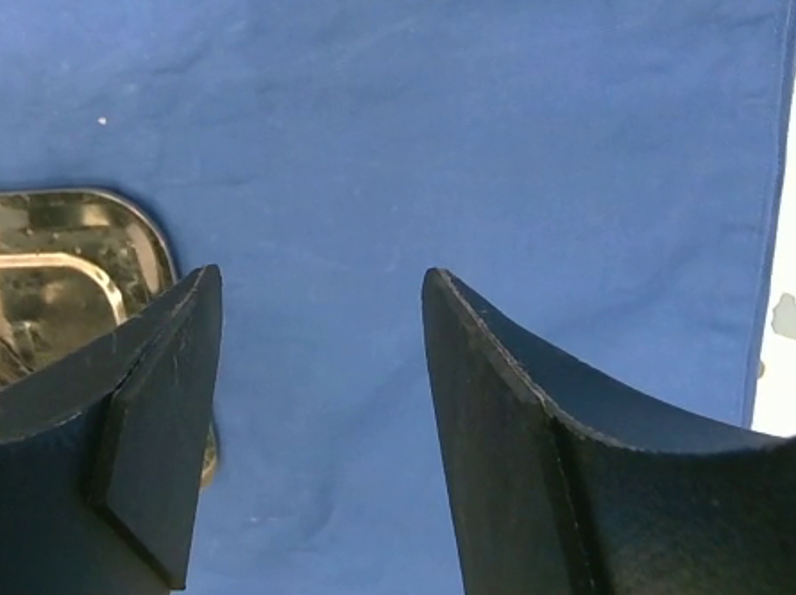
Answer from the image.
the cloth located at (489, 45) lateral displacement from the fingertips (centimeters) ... right 6
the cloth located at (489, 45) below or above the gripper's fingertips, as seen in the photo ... above
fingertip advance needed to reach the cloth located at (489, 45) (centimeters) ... 12
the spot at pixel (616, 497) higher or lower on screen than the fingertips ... lower
